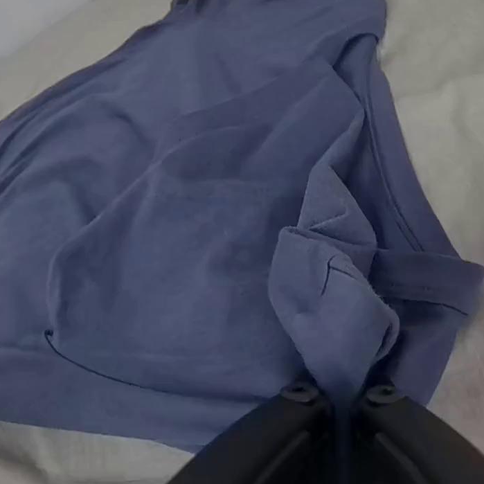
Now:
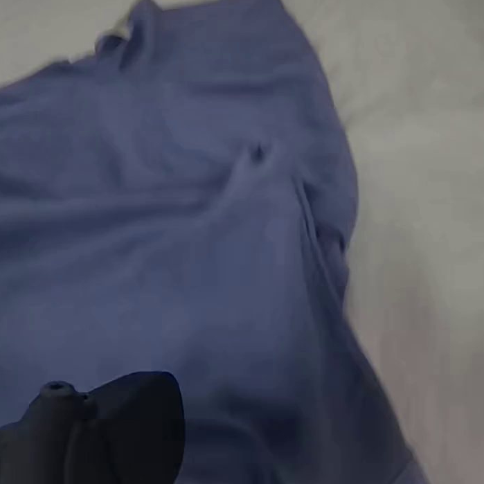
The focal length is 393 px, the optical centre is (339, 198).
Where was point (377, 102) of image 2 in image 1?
[468, 44]
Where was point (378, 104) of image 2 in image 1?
[471, 46]
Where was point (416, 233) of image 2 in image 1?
out of view
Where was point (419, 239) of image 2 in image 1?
out of view
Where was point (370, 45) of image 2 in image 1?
out of view
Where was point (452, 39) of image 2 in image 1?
out of view
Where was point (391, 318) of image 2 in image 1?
out of view
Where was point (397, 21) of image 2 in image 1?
out of view
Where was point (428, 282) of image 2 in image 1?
out of view
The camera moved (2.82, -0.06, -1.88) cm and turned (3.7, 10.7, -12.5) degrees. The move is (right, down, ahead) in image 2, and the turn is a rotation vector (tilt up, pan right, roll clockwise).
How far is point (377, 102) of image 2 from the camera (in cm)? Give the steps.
Same point in image 1: (468, 44)
Lens distortion: too large to triangulate
Depth ≈ 25.9 cm
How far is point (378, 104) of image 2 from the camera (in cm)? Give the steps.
Same point in image 1: (471, 46)
Lens distortion: too large to triangulate
Depth ≈ 25.7 cm
